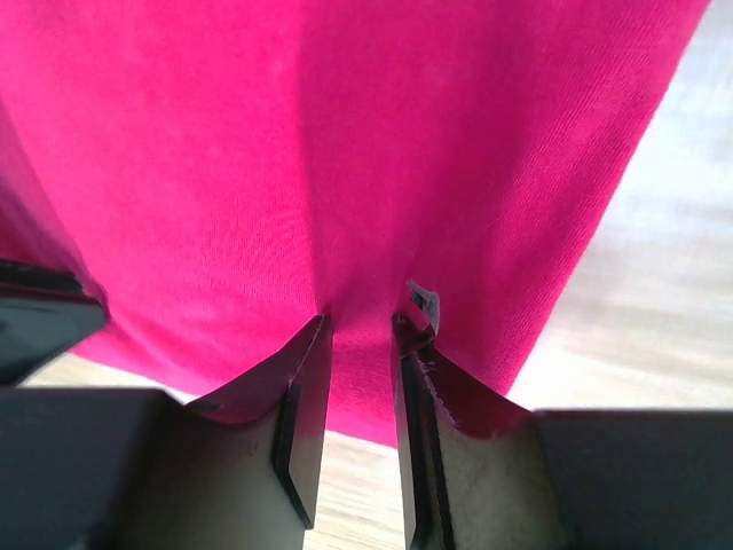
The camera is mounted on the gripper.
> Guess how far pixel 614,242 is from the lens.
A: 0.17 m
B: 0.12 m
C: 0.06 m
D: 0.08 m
B
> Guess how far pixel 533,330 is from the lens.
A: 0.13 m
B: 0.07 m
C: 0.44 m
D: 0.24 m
A
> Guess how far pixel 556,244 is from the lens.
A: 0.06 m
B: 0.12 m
B
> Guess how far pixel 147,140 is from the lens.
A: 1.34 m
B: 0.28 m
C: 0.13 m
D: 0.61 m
C
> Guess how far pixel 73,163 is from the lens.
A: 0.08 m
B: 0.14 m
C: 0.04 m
B
